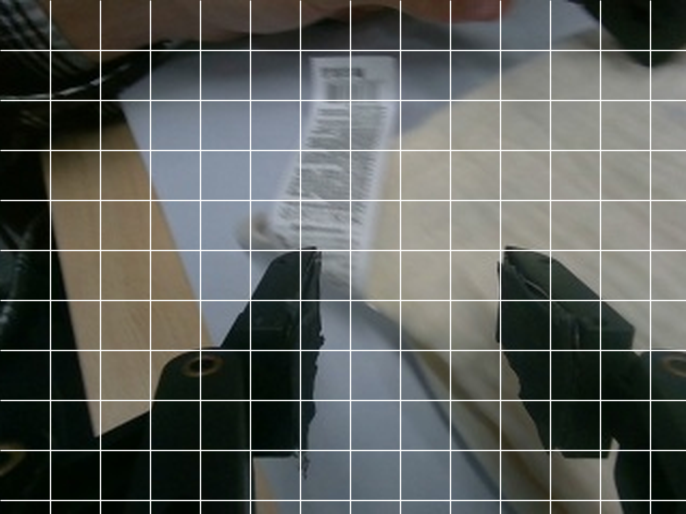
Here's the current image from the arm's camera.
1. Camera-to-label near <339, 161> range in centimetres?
16.7 cm.
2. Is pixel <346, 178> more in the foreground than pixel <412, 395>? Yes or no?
No.
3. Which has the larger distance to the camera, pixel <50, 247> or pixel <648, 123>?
Pixel <50, 247>.
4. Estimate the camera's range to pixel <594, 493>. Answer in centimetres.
8.7 cm.
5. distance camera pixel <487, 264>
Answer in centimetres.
13.6 cm.
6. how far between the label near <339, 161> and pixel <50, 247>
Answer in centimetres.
19.1 cm.
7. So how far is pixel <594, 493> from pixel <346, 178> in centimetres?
11.6 cm.
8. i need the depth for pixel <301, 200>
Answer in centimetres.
16.3 cm.
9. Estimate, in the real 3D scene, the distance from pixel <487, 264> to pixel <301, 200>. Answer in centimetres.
6.7 cm.
